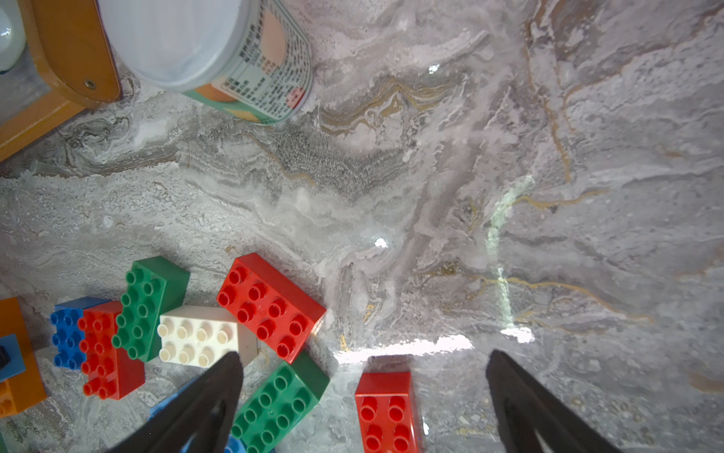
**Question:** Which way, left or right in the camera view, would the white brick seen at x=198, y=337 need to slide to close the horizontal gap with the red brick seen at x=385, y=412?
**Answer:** right

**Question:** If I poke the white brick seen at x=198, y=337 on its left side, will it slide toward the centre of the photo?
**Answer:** yes

